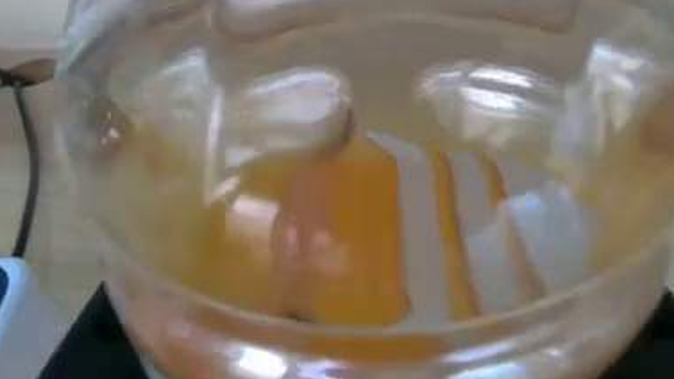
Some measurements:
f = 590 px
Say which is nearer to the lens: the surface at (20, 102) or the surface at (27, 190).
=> surface at (27, 190)
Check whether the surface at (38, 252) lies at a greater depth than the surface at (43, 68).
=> nope
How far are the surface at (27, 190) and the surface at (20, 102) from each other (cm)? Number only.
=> 10.4
